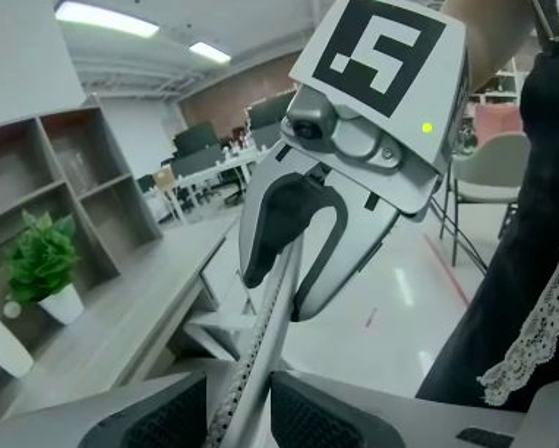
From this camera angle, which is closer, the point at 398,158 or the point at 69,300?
the point at 398,158

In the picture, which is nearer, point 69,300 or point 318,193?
point 318,193

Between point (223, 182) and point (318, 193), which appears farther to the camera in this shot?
point (223, 182)

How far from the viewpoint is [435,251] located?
1.430m

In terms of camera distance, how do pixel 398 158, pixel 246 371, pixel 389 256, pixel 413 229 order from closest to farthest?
pixel 246 371 < pixel 398 158 < pixel 389 256 < pixel 413 229

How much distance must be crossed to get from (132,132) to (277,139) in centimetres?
334.3

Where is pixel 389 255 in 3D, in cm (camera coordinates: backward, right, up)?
(-151.7, 78.0, -19.9)

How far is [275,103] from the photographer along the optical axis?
2.428 meters

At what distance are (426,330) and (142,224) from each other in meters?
1.361

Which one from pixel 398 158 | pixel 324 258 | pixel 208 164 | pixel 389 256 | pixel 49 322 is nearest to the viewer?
pixel 398 158

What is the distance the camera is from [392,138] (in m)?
0.124

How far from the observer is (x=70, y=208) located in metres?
0.476

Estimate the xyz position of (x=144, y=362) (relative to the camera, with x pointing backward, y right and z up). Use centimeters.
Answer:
(-30.6, -24.6, -25.5)

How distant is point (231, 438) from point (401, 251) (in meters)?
1.716

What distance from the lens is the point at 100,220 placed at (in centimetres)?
64.9

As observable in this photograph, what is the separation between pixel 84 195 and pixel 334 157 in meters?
0.712

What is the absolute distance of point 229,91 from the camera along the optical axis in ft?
15.941

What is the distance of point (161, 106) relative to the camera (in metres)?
4.839

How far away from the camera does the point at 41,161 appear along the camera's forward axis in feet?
1.381

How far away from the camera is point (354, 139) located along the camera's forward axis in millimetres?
131

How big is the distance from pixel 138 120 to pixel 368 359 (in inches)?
214.57

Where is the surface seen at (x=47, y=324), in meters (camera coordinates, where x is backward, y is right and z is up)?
(-0.373, -0.660, -0.266)

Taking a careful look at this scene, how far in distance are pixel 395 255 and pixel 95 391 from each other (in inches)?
66.83
